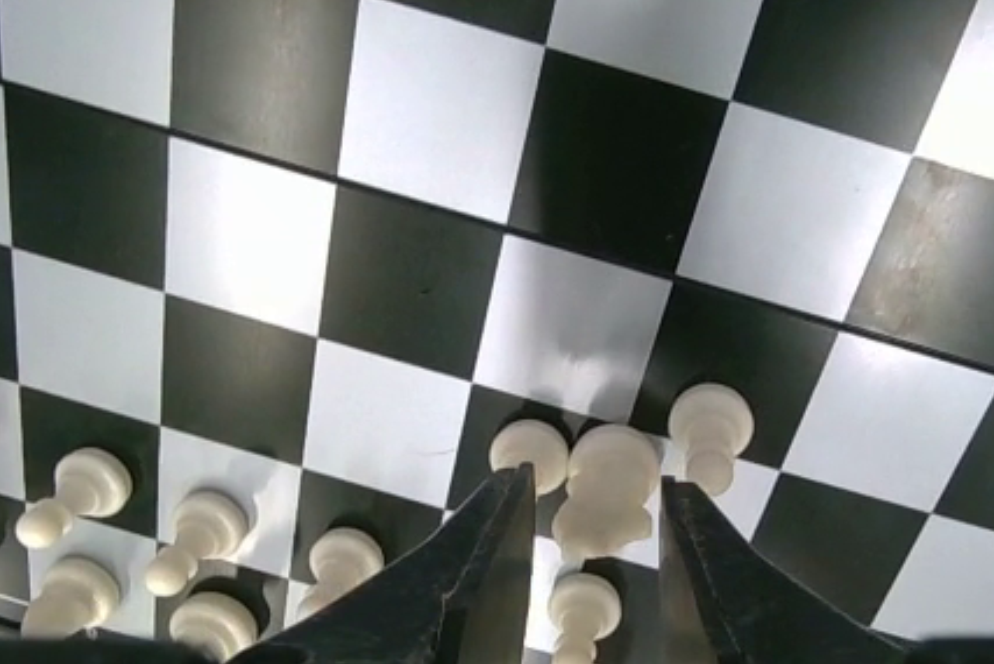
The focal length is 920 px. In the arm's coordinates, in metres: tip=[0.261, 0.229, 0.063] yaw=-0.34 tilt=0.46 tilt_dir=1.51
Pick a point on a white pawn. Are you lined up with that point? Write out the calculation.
White pawn: pixel (96, 483)
Spot straight below the gripper: (614, 422)
Error right in the image ≈ -0.111 m
Error up in the image ≈ -0.021 m
Image right, in the arm's axes = (cos(yaw), sin(yaw)) = (cos(-0.34), sin(-0.34)) = (0.943, -0.333)
Image up, in the arm's axes = (-sin(yaw), cos(yaw)) = (0.333, 0.943)
Move = error right × image right + error up × image up = -0.111 × (0.943, -0.333) + (-0.021) × (0.333, 0.943) = (-0.112, 0.017) m
Goal = tip + move = (0.261, 0.229) + (-0.112, 0.017) = (0.149, 0.246) m
Distance to move = √((-0.112)² + 0.017²) = 0.113 m
Lined up (within 0.02 m)? 0.113 ≥ 0.02, so no
